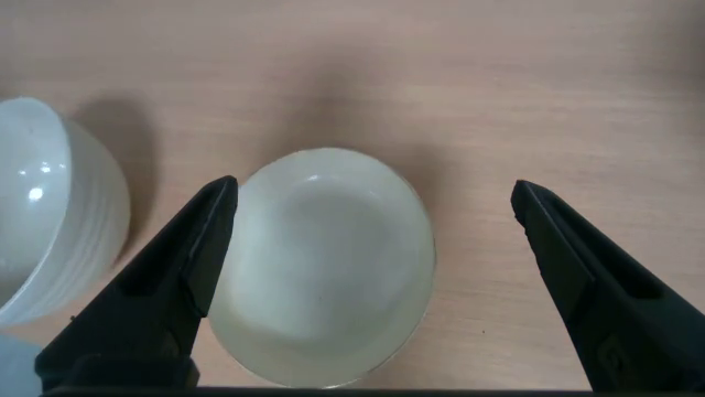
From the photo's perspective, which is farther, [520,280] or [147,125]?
[147,125]

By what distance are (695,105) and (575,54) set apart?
87 millimetres

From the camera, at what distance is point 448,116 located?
29.1 cm

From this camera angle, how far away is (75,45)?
0.43 meters

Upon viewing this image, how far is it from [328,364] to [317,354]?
0.036ft

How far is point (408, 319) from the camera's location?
0.744ft

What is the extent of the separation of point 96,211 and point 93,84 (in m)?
0.25

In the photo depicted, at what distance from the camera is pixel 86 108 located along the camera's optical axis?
40.5 cm

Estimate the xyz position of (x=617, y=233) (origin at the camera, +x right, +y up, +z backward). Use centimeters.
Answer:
(17.7, -2.4, -23.4)

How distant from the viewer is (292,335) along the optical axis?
0.24 metres

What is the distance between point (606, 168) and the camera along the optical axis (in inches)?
9.79

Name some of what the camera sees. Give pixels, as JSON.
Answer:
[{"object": "shallow bowl", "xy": [325, 265]}]

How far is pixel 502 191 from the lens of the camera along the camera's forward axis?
10.23 inches

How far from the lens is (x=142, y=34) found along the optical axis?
40.6cm

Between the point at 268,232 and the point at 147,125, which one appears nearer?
the point at 268,232

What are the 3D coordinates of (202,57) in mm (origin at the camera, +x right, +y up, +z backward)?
(-158, 148, -377)

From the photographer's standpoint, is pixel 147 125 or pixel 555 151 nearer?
pixel 555 151

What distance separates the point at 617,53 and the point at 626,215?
130mm
